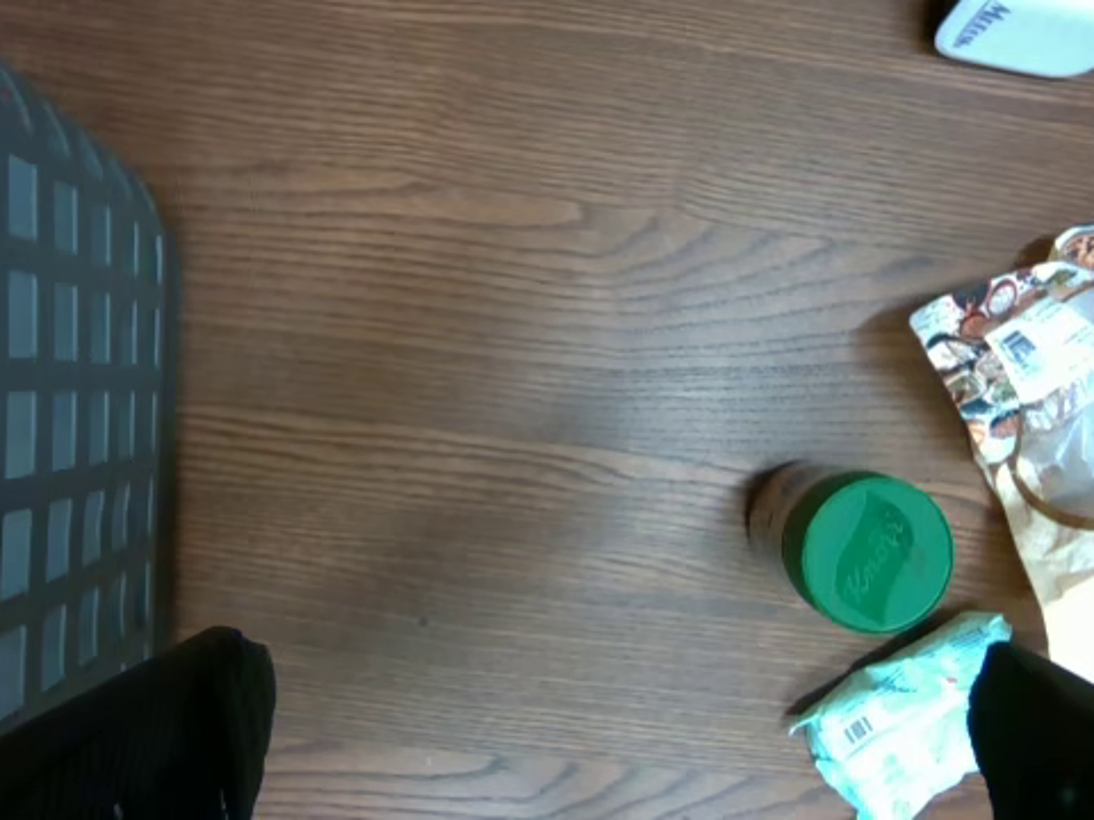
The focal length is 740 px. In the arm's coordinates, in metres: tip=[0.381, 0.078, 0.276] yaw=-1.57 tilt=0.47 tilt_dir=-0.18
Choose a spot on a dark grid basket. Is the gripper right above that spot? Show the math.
Dark grid basket: at (28, 247)
Spot straight below the gripper: (563, 482)
Error right in the image ≈ -0.163 m
Error up in the image ≈ 0.082 m
Image right, in the arm's axes = (cos(yaw), sin(yaw)) = (cos(-1.57), sin(-1.57)) = (0.001, -1.000)
Image up, in the arm's axes = (-sin(yaw), cos(yaw)) = (1.000, 0.001)
Move = error right · image right + error up · image up = -0.163 · (0.001, -1.000) + 0.082 · (1.000, 0.001) = (0.082, 0.163) m
Goal = tip + move = (0.381, 0.078) + (0.082, 0.163) = (0.463, 0.241) m
Distance to move = √(0.082² + 0.163²) = 0.182 m
Lined up (within 0.02 m)? 0.182 ≥ 0.02, so no
